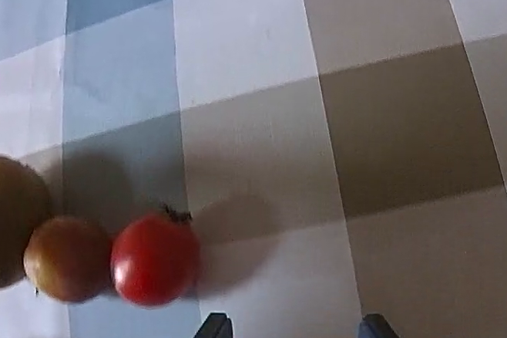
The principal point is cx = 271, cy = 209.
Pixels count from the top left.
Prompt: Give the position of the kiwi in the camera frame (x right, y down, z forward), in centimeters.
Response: (-12.3, 2.1, 22.1)

